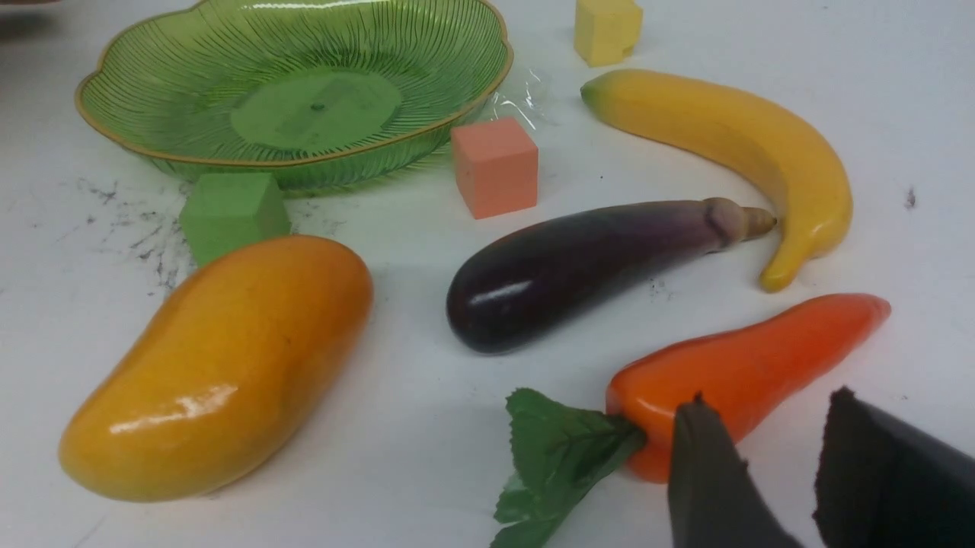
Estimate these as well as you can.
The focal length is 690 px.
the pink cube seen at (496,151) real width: 4.4 centimetres
